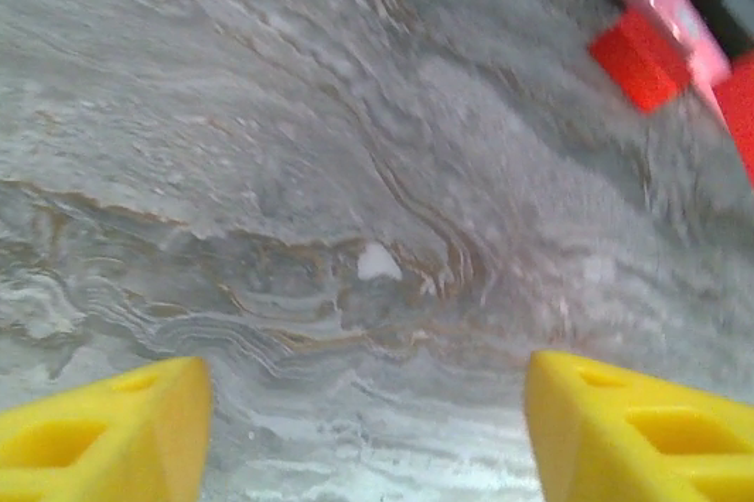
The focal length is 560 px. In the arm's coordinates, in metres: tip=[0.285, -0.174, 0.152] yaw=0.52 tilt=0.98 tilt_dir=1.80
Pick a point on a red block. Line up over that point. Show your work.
Red block: at (634, 54)
Where the gripper would land: (219, 424)
Gap right in the image: about 0.233 m
Gap up in the image: about 0.220 m
Image right, in the arm's axes = (cos(yaw), sin(yaw)) = (cos(0.52), sin(0.52)) = (0.868, 0.497)
Image up, in the arm's axes = (-sin(yaw), cos(yaw)) = (-0.497, 0.868)
Move = gap right * image right + gap up * image up = 0.233 * (0.868, 0.497) + 0.220 * (-0.497, 0.868) = (0.093, 0.307) m
Target = tip + move = (0.285, -0.174) + (0.093, 0.307) = (0.378, 0.133) m
Distance to move = sqrt(0.093^2 + 0.307^2) = 0.321 m
Lined up before moving (within 0.02 m)? 0.321 >= 0.02, so no
